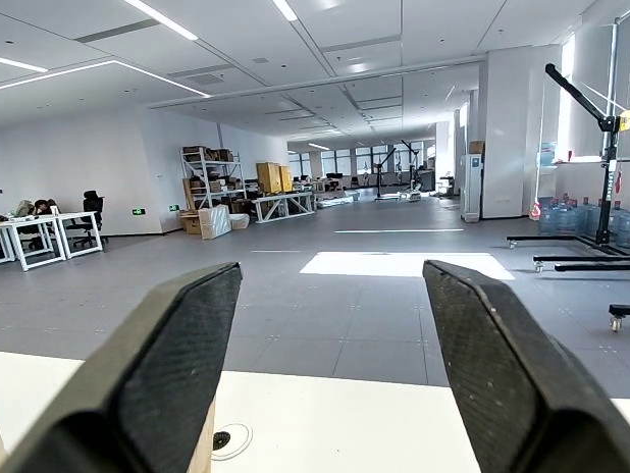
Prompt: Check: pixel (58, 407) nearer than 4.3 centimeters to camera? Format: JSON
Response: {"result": false}

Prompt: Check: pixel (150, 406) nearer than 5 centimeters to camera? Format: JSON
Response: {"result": false}

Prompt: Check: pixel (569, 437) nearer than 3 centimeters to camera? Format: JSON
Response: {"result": false}

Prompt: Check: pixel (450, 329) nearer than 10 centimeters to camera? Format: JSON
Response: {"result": true}

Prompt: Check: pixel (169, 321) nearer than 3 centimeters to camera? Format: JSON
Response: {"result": false}

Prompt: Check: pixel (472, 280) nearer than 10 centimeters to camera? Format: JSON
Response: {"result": true}

